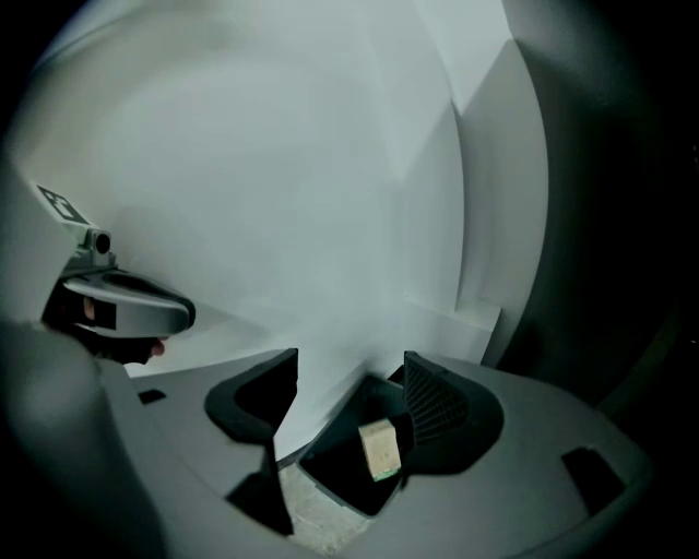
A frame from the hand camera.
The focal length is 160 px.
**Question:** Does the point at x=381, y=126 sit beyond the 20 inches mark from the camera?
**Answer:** No.

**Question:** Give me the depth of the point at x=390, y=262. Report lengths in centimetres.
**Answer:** About 40.8 centimetres from the camera.

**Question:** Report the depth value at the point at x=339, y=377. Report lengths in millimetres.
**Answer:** The point at x=339, y=377 sits about 387 millimetres away.

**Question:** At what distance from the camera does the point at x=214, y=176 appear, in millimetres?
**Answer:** 157 millimetres.

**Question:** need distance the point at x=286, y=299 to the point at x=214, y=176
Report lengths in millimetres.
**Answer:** 211 millimetres

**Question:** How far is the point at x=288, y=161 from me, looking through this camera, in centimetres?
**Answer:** Looks like 21.2 centimetres.

